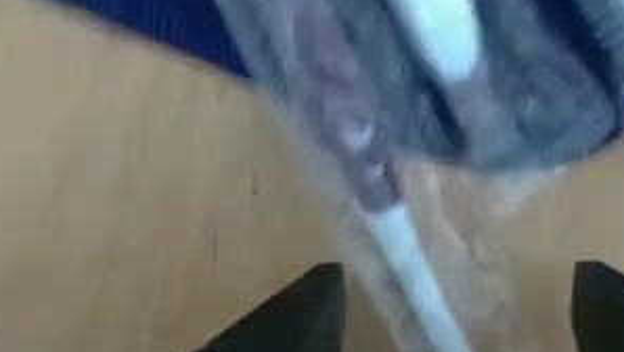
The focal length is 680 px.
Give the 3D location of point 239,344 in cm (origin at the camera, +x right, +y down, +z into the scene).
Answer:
(-0.8, 1.9, 7.6)

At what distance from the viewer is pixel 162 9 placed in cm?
11.4

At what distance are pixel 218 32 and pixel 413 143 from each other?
0.122ft

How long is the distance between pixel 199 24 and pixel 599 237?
78 mm

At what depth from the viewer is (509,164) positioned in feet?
0.371

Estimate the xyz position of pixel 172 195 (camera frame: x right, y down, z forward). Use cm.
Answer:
(-2.2, 0.3, 11.2)

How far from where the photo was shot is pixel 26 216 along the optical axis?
11.1 centimetres

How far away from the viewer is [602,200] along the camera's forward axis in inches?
4.52

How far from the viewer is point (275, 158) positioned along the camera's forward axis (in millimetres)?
114

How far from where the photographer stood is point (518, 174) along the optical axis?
114 mm

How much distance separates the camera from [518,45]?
0.368ft

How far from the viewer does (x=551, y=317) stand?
0.368ft

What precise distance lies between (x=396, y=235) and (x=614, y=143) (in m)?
0.043

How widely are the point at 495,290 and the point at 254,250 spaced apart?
0.134 feet

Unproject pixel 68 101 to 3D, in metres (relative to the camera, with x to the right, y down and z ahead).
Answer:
(-0.039, -0.012, 0.114)

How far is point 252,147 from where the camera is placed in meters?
0.114

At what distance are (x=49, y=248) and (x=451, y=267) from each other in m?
0.065

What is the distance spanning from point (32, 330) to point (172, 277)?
0.073 ft
